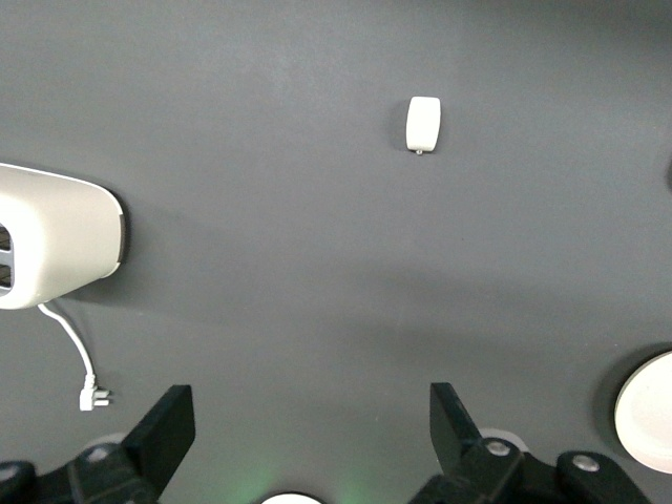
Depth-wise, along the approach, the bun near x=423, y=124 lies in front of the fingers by 13.1 inches.
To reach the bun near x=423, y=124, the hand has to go right.
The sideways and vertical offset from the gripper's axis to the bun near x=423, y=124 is 4.3 inches to the right and 7.5 inches up.
